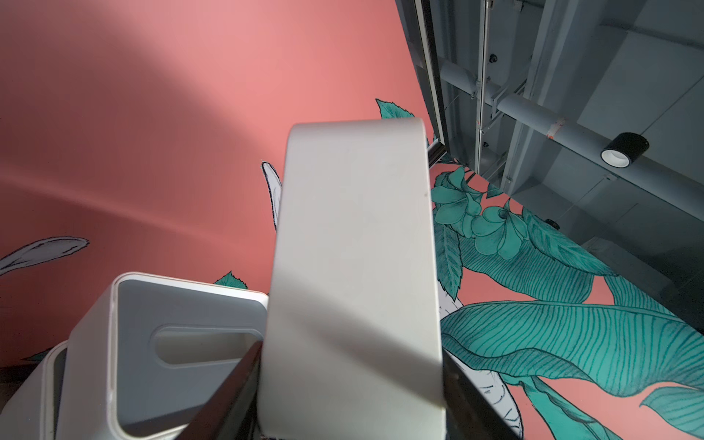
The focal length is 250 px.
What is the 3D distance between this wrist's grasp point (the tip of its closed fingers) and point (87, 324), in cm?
21.5

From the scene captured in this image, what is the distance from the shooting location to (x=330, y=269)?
0.271ft

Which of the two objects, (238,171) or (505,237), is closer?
(238,171)

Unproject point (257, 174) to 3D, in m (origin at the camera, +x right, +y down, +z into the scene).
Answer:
(-0.186, -0.076, 0.520)

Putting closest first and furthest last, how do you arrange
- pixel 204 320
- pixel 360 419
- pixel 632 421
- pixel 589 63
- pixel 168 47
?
1. pixel 360 419
2. pixel 204 320
3. pixel 168 47
4. pixel 632 421
5. pixel 589 63

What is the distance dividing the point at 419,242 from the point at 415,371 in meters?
0.036

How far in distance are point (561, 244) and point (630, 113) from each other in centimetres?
269.8

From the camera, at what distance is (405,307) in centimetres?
7.8

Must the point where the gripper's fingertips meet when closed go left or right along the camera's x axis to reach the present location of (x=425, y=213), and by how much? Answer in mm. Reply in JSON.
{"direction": "right", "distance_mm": 27}

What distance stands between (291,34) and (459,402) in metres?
0.488

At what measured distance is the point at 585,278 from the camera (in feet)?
1.803

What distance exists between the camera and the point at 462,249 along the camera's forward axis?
2.267 ft

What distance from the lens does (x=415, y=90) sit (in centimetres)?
64.0

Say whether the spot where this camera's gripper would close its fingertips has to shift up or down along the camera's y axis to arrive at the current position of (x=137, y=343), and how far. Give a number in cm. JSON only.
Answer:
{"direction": "down", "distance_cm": 3.7}

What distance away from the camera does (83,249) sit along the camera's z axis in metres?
0.413

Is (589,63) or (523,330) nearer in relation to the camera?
(523,330)

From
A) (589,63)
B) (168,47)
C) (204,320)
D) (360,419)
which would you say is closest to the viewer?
(360,419)

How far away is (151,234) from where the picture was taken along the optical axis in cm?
46.6

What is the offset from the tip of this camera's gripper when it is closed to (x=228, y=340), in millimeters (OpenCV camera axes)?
(-126, 78, 172)

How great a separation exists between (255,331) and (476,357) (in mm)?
567

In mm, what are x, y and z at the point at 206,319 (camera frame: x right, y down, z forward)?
(-135, 96, 240)

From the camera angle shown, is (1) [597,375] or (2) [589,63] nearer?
(1) [597,375]

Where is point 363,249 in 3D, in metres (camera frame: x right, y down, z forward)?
(0.006, 0.011, 0.083)

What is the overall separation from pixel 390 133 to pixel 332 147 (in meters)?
0.023

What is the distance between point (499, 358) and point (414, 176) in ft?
2.235

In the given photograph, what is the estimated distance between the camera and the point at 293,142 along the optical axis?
9.7cm

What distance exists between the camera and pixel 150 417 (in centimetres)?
15.7
